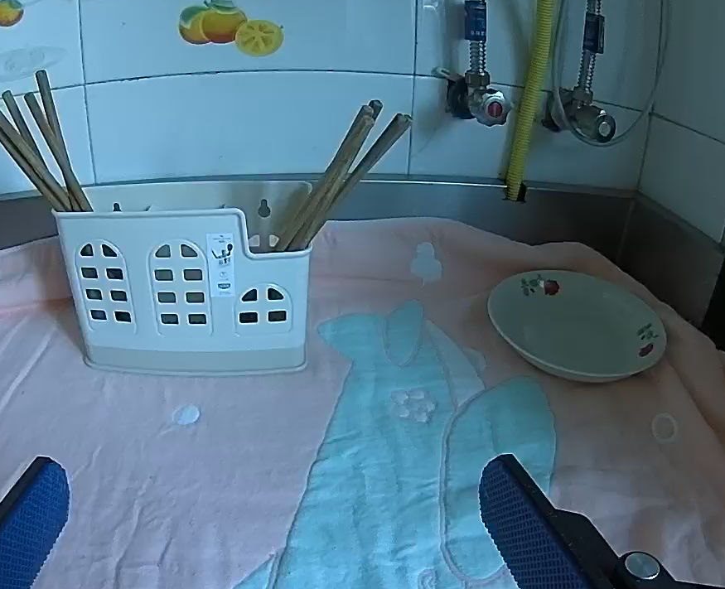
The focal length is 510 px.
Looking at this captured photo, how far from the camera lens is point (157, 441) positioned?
0.329m

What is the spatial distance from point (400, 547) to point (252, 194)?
0.283m

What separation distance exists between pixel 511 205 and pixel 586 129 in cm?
12.3

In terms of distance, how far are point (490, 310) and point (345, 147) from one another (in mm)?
243

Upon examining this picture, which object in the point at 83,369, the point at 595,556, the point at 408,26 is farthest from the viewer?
the point at 408,26

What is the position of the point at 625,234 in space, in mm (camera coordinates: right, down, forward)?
(346, -80, 600)

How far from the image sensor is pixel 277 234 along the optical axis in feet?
1.364

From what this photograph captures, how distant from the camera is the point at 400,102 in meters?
0.502

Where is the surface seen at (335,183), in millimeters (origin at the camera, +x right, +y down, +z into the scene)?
(-16, -71, 324)

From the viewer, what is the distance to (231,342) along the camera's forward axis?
1.286 ft

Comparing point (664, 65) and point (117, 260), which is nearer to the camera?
point (117, 260)

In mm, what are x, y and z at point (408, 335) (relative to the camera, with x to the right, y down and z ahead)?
(44, 38, 482)

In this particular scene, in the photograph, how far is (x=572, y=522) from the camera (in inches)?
3.02

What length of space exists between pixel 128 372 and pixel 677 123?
661 millimetres

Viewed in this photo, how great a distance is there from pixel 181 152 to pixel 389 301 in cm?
26.3

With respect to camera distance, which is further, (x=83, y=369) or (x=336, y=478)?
(x=83, y=369)

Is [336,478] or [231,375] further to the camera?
[231,375]

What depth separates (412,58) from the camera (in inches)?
18.91

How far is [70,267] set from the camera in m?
0.347

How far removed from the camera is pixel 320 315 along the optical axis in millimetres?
497

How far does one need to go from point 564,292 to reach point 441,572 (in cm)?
35.8

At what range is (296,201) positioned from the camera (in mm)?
404

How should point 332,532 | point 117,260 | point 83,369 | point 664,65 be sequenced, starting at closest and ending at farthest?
1. point 332,532
2. point 117,260
3. point 83,369
4. point 664,65
